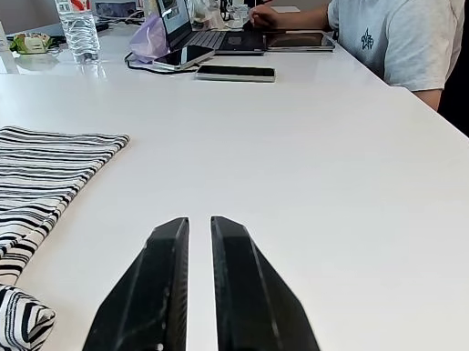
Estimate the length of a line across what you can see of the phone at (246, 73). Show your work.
True size ~ 15.8 cm
Edges: (196, 72), (275, 75)
Size in pixels = sqrt((275 - 196)**2 + (75 - 72)**2) = 79 px
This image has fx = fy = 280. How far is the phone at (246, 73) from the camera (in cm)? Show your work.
Depth = focal length * true size / size in pixels = 280 * 15.8 / 79 = 56.0 cm
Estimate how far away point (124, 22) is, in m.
1.235
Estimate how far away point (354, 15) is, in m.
0.731
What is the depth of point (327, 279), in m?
0.190
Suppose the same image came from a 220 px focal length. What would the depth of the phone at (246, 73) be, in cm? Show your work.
Depth = focal length * true size / size in pixels = 220 * 15.8 / 79 = 44.0 cm
